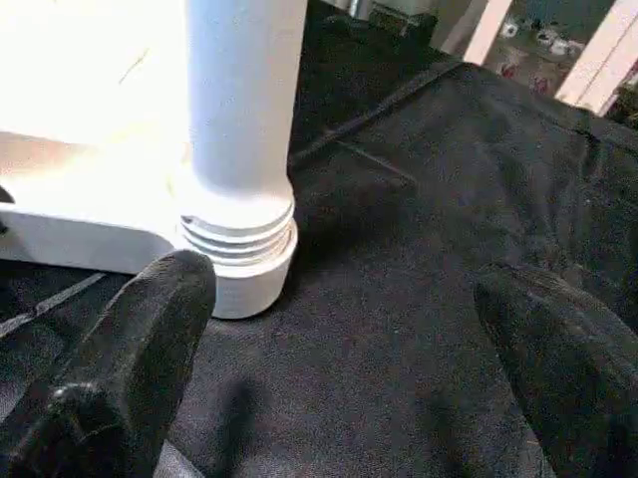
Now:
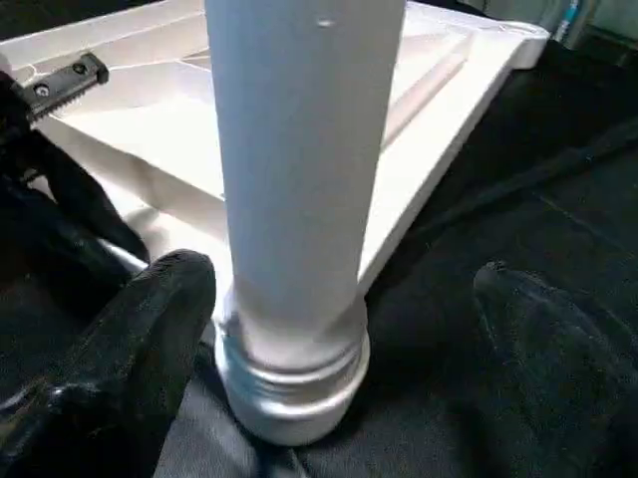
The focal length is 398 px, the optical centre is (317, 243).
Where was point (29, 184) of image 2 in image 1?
out of view
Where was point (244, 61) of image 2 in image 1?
moved
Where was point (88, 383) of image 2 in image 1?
on the gripper
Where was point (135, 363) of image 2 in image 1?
on the gripper
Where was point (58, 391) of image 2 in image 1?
on the gripper
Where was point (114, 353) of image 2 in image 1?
on the gripper
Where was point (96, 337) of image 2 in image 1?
on the gripper
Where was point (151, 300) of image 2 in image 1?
on the gripper
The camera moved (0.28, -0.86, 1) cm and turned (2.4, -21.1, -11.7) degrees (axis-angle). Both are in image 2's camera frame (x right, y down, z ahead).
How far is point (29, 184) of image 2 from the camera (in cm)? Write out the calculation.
Same point in image 1: out of view, so can't triangulate
Depth by eye ≈ 17.9 cm
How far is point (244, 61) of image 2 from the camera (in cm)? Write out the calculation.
Same point in image 1: it moved, so can't triangulate
Depth by eye ≈ 6.9 cm
